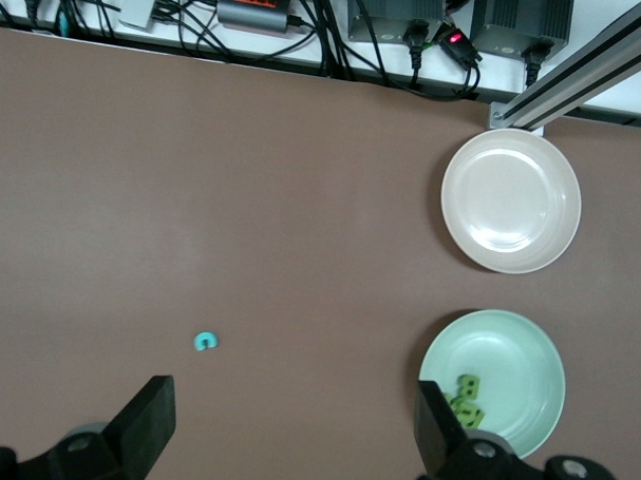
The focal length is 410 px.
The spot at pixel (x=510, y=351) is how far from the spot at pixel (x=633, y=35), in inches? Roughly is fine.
15 inches
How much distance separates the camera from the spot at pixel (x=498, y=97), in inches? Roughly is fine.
24 inches
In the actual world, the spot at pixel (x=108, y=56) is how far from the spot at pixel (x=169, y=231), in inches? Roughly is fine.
10 inches
